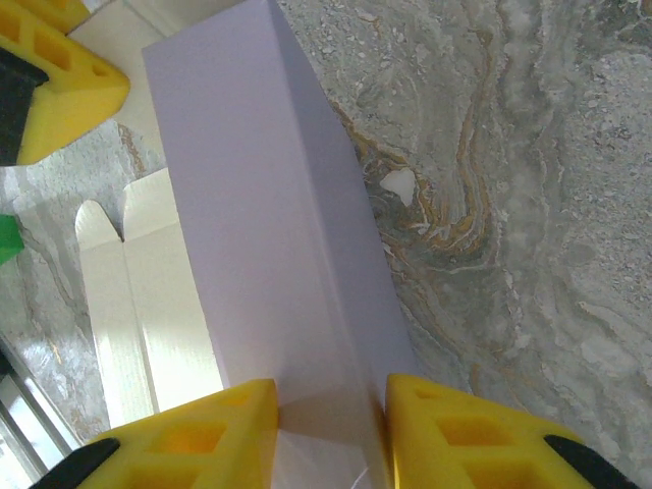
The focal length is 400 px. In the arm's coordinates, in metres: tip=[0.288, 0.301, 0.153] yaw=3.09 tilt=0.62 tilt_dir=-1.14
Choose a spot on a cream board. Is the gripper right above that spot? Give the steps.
Cream board: pixel (153, 341)
Going straight down, the gripper lands at: (331, 395)
Error right in the picture: about -0.177 m
Error up in the picture: about -0.012 m (measured in the arm's xy plane; from this camera angle, the point appears above the landing spot)
Picture right, in the arm's axes = (cos(yaw), sin(yaw)) = (cos(3.09), sin(3.09)) = (-0.999, 0.052)
Picture up, in the arm's axes = (-sin(yaw), cos(yaw)) = (-0.052, -0.999)
Move = error right * picture right + error up * picture up = -0.177 * (-0.999, 0.052) + (-0.012) * (-0.052, -0.999) = (0.177, 0.003) m
New position = tip + move = (0.288, 0.301) + (0.177, 0.003) = (0.465, 0.304) m
Length of the move = sqrt(0.177^2 + 0.003^2) = 0.177 m
Lined up (within 0.02 m)? 0.177 >= 0.02, so no
